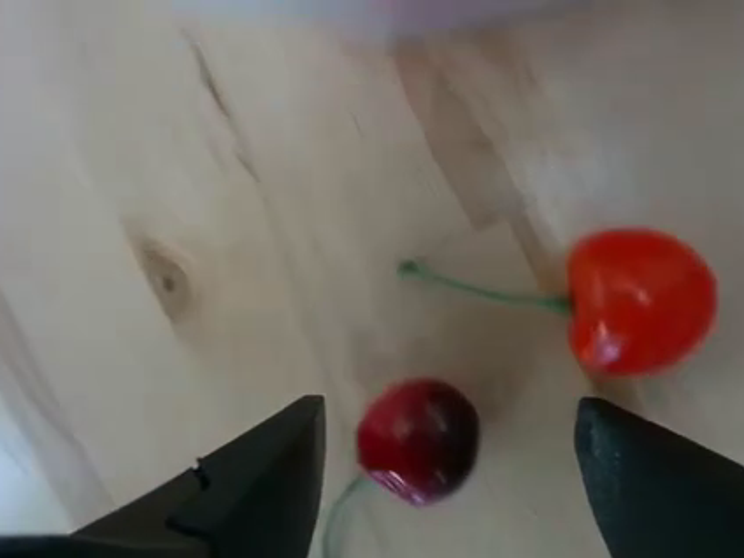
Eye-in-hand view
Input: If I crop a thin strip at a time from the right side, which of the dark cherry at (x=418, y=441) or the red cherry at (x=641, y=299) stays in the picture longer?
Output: the dark cherry
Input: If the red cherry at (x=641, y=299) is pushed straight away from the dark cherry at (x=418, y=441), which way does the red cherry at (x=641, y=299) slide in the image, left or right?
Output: right
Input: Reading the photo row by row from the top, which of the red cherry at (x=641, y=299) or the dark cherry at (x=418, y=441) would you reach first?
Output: the red cherry
